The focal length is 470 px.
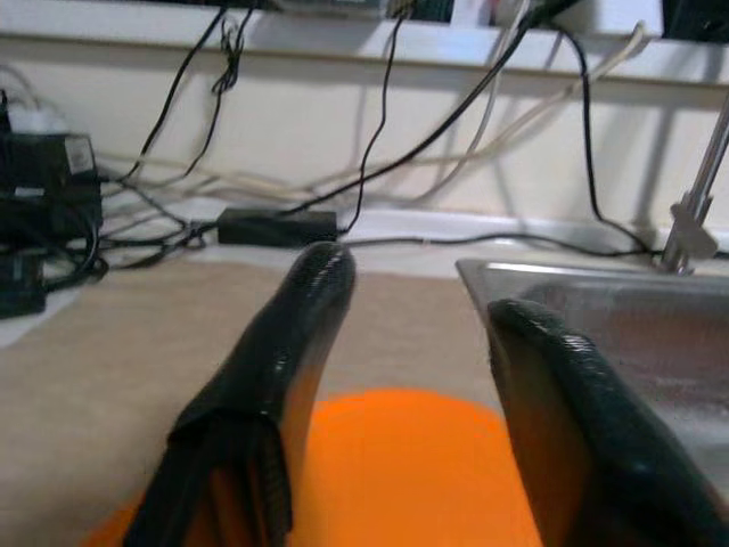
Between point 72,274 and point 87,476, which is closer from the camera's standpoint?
point 87,476

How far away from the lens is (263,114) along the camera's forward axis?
52.3cm

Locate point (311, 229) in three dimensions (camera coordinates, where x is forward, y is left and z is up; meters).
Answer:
(0.516, 0.060, 0.049)

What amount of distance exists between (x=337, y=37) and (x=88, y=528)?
460 millimetres

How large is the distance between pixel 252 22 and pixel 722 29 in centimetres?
50.3

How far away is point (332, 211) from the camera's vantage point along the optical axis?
54.5 cm

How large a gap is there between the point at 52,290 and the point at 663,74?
0.625m

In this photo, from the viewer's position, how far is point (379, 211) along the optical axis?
0.566m

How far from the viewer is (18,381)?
0.271m

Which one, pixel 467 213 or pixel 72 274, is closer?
pixel 72 274

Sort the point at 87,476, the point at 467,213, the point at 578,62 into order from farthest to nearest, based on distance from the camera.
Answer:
the point at 467,213 > the point at 578,62 > the point at 87,476

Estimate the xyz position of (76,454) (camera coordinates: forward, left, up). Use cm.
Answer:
(22.1, 13.9, -8.8)

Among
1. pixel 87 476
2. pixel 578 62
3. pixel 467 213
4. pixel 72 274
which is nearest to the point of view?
pixel 87 476

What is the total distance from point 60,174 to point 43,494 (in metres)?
0.382

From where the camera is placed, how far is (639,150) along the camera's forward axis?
0.537 meters

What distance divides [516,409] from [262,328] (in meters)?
0.052

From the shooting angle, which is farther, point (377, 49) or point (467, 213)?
point (467, 213)

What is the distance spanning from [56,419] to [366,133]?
0.406m

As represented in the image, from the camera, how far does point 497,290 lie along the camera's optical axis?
44.5cm

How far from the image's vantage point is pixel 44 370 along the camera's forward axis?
28.3cm

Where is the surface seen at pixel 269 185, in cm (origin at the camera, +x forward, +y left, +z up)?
(54.7, 11.4, 10.5)

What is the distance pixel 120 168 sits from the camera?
544mm

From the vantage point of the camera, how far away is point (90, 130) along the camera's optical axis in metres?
0.536
